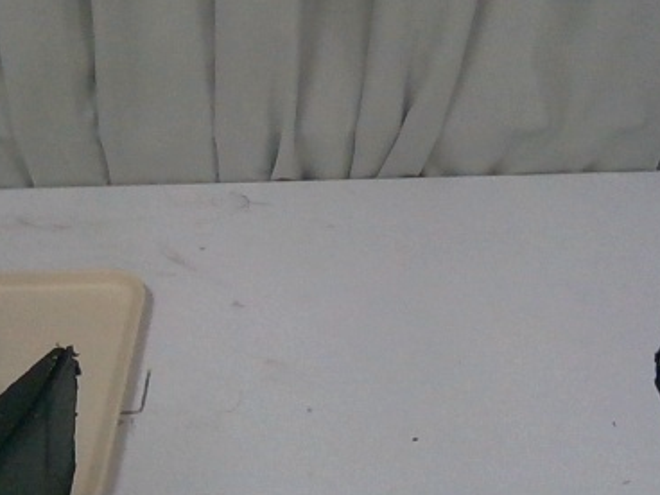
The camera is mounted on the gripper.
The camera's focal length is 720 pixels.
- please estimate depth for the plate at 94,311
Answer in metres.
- approx. 0.509 metres
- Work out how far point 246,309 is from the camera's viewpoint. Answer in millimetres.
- approx. 521 millimetres
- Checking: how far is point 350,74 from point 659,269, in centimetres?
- approx. 28.8 centimetres
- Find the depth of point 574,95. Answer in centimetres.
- approx. 62.4 centimetres
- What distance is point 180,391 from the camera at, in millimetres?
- approx. 454 millimetres
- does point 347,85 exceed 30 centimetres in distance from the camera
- yes
